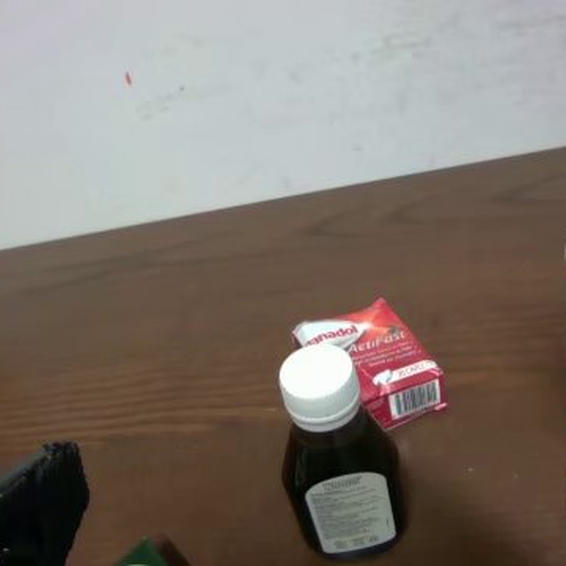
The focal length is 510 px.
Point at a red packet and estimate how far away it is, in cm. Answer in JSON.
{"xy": [400, 374], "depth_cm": 29.4}
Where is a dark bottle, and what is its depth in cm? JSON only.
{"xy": [340, 461], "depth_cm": 20.6}
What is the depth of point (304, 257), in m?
0.494
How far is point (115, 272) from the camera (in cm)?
54.6
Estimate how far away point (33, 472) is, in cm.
8.0
